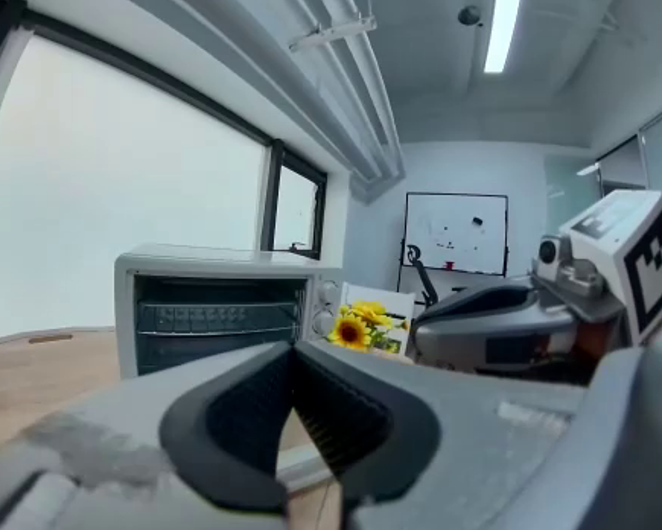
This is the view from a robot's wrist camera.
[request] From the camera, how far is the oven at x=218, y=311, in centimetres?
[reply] That's 39 cm.
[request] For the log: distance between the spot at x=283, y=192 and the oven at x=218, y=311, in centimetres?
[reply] Roughly 161 cm in a straight line.
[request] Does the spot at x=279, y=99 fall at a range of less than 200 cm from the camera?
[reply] Yes.
